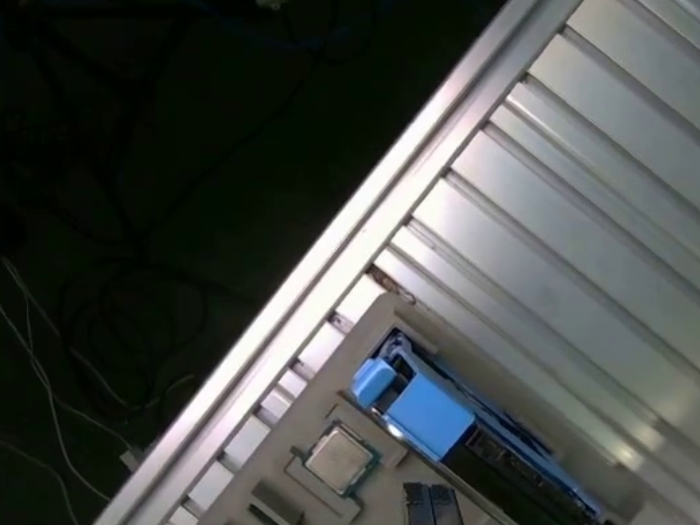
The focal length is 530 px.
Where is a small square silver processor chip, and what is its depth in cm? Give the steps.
Position in the image: (337, 459)
Edge pixels: (322, 480), (356, 438)
Size in pixels = sqrt((356 - 322)**2 + (480 - 438)**2) = 54 px
True size ~ 3.4 cm
Depth = focal length * true size / size in pixels = 530 * 3.4 / 54 = 33.4 cm
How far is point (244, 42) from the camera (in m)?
1.168
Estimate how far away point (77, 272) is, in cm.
119.4
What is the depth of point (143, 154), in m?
1.177
